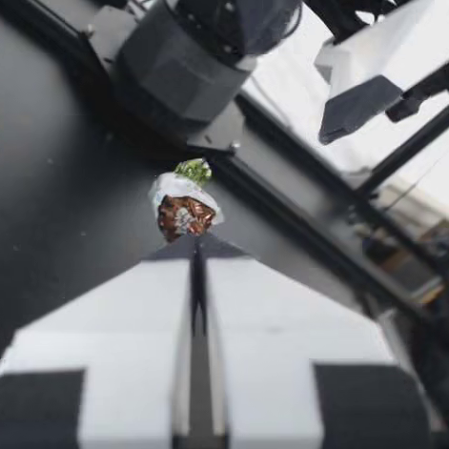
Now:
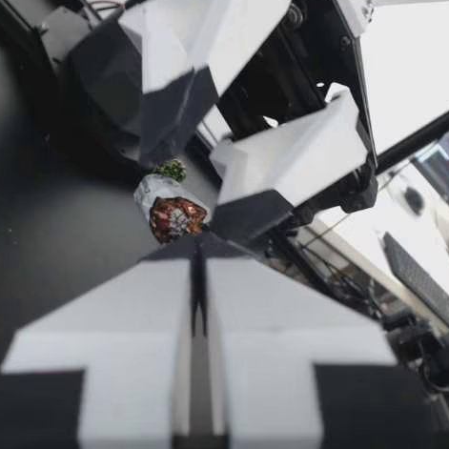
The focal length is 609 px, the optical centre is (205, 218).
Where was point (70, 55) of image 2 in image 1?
[120, 53]
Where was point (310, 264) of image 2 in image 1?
[396, 226]
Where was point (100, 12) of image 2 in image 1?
[144, 4]
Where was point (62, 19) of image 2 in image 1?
[108, 18]
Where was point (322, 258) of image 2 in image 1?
[410, 218]
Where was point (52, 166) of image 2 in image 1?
[118, 165]
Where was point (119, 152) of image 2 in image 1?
[183, 140]
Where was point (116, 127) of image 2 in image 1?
[176, 116]
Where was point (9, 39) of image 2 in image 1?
[59, 48]
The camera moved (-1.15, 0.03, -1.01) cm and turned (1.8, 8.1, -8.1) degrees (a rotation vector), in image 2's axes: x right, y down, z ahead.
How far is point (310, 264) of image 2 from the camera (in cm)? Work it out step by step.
In image 1: (396, 226)
Lens distortion: small
Without the rotation = (396, 226) rotated by (-1.8, -8.1, 8.1) degrees = (301, 265)
Disparity in x = 301 - 310 = -9 px, too small to triangulate
Depth ≈ 89.9 cm
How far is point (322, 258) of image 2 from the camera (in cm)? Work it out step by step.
In image 1: (410, 218)
Lens distortion: small
Without the rotation = (410, 218) rotated by (-1.8, -8.1, 8.1) degrees = (315, 259)
Disparity in x = 315 - 322 = -7 px, too small to triangulate
Depth ≈ 95.0 cm
